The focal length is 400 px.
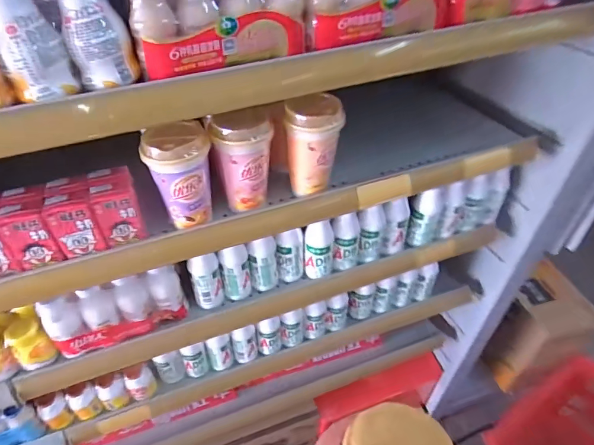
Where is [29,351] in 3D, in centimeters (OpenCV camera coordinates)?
(-39.3, 19.0, 55.9)

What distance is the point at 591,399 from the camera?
4.124ft

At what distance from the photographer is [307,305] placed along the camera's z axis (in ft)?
2.549

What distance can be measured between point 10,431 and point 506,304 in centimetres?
102.2

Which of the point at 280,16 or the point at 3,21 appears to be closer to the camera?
the point at 3,21

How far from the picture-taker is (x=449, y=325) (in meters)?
1.107

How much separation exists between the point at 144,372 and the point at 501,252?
0.766m

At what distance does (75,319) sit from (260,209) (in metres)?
0.311

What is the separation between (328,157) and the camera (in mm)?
531

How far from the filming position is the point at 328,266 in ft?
2.282

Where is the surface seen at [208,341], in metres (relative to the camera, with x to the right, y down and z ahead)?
(-0.170, 0.227, 0.748)

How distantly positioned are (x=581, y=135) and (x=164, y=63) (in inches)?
24.05

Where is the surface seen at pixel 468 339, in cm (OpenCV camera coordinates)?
(44.6, 30.7, 107.9)

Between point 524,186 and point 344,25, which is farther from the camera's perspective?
point 524,186

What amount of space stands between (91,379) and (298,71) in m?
0.628

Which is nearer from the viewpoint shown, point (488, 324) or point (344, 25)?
point (344, 25)

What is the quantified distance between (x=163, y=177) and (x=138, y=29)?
0.537 ft

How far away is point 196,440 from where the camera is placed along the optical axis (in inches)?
40.19

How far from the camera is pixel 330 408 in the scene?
1.466 meters

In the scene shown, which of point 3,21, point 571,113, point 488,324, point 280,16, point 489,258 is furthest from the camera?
point 488,324

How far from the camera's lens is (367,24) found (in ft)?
1.430

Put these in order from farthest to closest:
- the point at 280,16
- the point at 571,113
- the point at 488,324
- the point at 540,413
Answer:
1. the point at 540,413
2. the point at 488,324
3. the point at 571,113
4. the point at 280,16

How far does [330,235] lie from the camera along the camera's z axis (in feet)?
2.192
